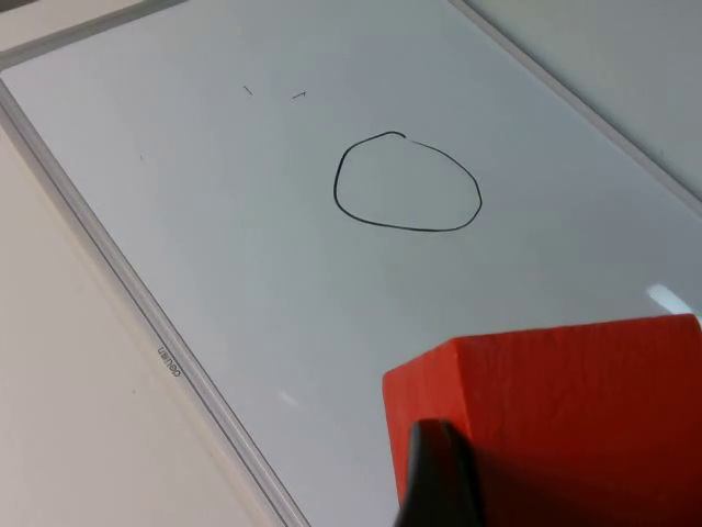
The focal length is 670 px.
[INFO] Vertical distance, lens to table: 38.0 cm
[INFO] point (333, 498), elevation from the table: 0.0 cm
